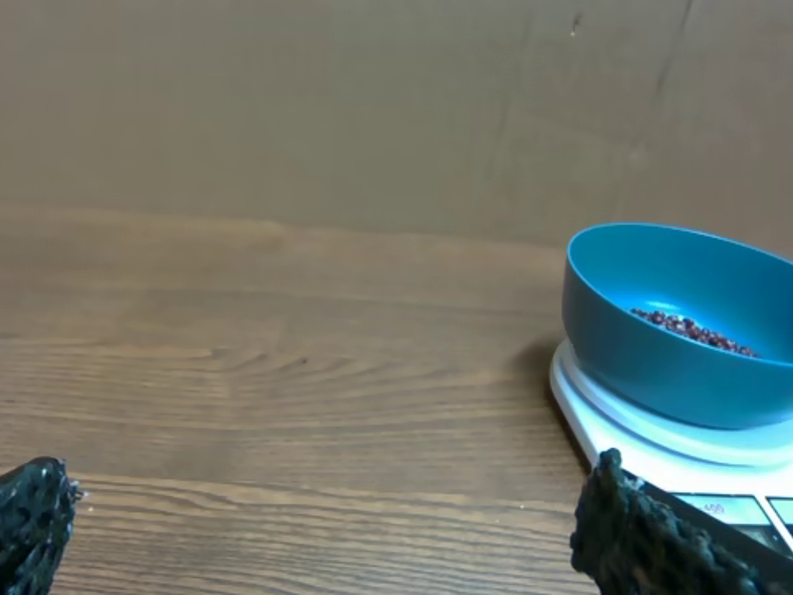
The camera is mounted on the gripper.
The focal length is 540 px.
Q: In a straight line, how far is the scale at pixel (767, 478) from the fingertips (cm)? No need to be exact.
A: roughly 32 cm
Q: What is the forward (approach-axis) distance from the jaw tips to the blue bowl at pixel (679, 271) (cm)? No need to be exact.
A: 29 cm.
Q: gripper has to go left to reach the blue bowl?
A: no
